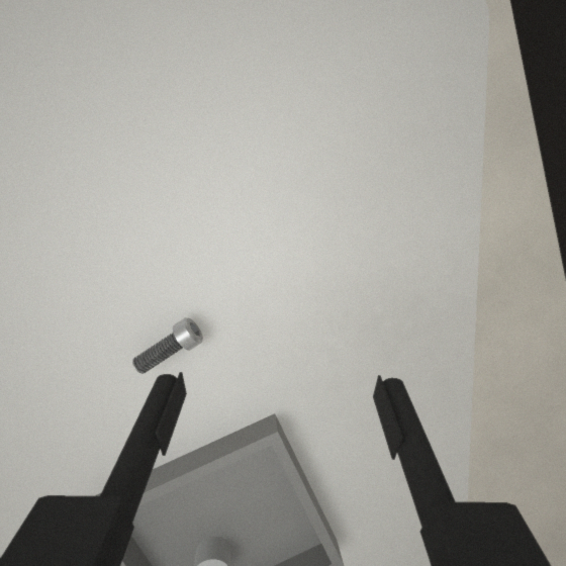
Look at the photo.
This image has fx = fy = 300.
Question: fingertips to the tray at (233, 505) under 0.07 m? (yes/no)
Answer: No

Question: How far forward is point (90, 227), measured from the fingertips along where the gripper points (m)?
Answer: 0.094

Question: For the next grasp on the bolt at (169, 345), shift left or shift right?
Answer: left

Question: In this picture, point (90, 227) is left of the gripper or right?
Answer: left

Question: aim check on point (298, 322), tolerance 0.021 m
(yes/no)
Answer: No

